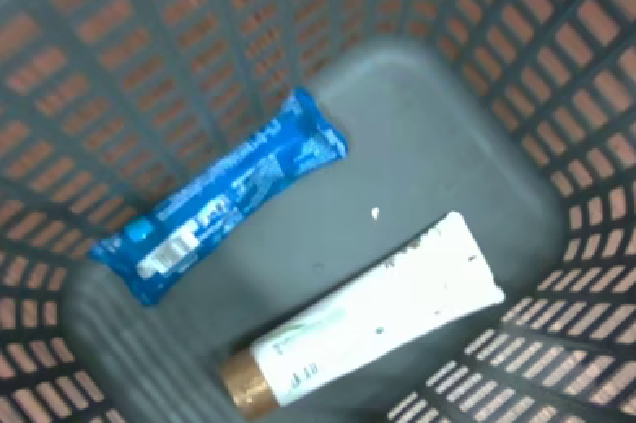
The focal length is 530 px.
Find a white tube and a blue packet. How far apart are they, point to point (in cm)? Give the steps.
White tube: at (371, 309), depth ≈ 38.0 cm
Blue packet: at (218, 197), depth ≈ 37.2 cm
Gap in the image plane ≈ 13.4 cm
Depth gap = 38.0 - 37.2 = 0.8 cm
Straight-line distance = √(gap in the image plane² + depth gap²) = √(13.4² + 0.8²) = 13.4 cm
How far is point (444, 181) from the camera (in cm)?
41.4
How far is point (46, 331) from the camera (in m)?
0.36
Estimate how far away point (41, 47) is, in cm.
21.6
